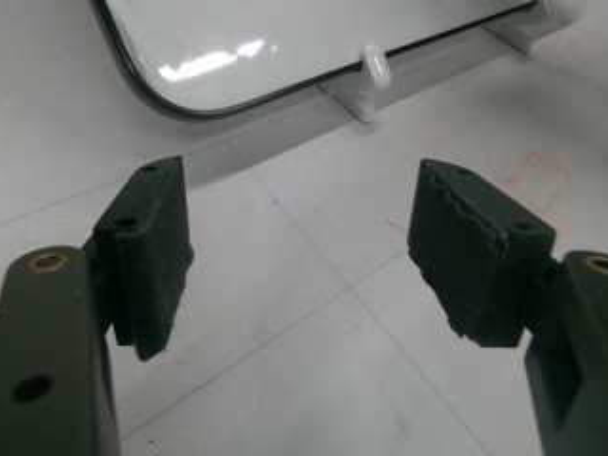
> Find the distance between the white peg located at (377, 65) and the camera.
Relative to the camera, the white peg located at (377, 65) sits at a depth of 0.204 m.
> How far do you reckon the surface at (494, 86) is from the white peg located at (377, 65)?
Straight-line distance, the surface at (494, 86) to the white peg located at (377, 65): 0.118 m.
> Is the camera closer to the surface at (462, 29) than to the surface at (190, 295)?
no
> Camera-to-surface at (240, 139) range?
The surface at (240, 139) is at a depth of 0.201 m.
> How far away from the viewer does the surface at (57, 92) sit?
The surface at (57, 92) is at a depth of 0.193 m.
> Estimate, in the real 3D scene, the distance from the surface at (462, 29) to the surface at (147, 282).
Measured in 3D, the distance from the surface at (462, 29) to the surface at (147, 282) is 0.248 m.
